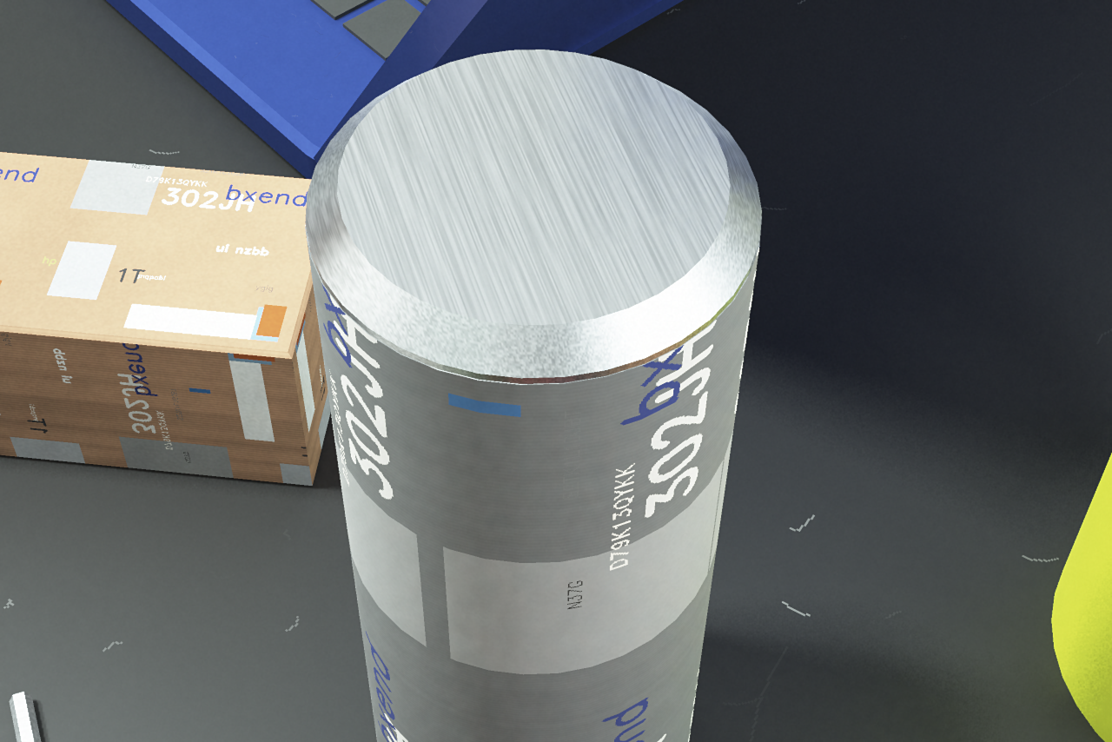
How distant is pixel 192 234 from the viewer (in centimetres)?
32.9

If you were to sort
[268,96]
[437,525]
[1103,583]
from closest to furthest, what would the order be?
[437,525] < [1103,583] < [268,96]

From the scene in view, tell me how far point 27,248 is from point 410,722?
124 mm

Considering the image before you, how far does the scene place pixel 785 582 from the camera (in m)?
0.328

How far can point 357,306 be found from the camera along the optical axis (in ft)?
0.641

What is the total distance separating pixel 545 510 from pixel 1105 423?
0.181 m

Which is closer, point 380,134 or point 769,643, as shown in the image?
point 380,134

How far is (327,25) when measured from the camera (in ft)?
1.343

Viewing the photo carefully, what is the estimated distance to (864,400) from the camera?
1.167 ft

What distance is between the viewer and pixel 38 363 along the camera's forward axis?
1.050 ft

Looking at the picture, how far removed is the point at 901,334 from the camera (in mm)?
367

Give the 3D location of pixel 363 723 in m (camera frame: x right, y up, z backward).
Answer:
(-0.033, -0.061, -0.308)

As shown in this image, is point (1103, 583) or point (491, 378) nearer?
point (491, 378)

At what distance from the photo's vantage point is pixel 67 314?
316 mm

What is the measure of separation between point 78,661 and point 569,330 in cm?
16.2

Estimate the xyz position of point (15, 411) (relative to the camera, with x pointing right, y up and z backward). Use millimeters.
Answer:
(-101, -8, -332)

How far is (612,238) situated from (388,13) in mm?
228
